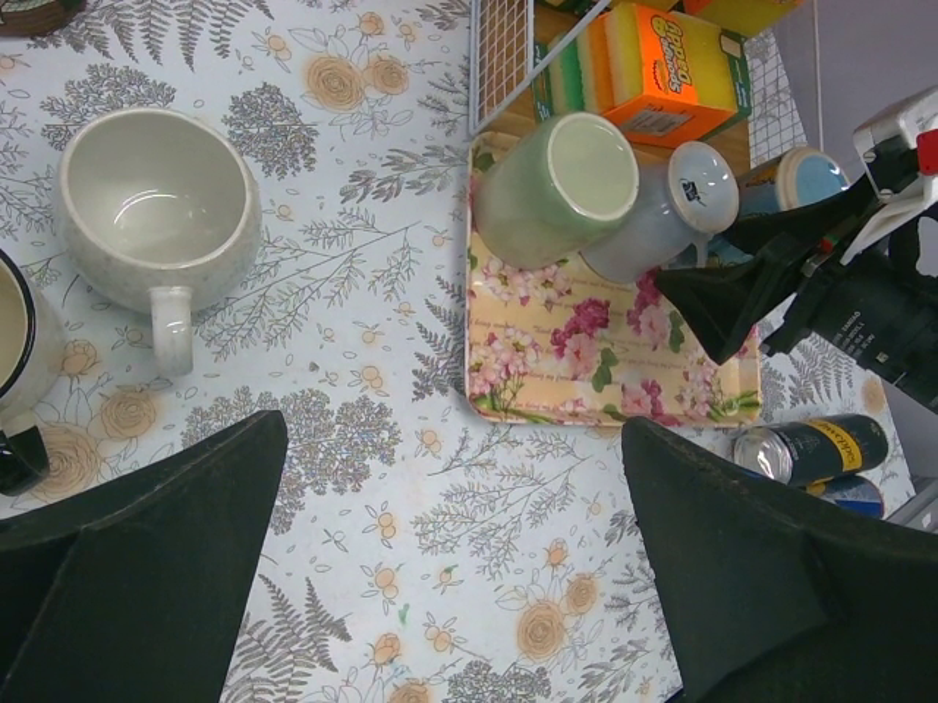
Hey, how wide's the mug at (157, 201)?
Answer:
around 9cm
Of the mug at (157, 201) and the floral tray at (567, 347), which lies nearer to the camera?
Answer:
the mug
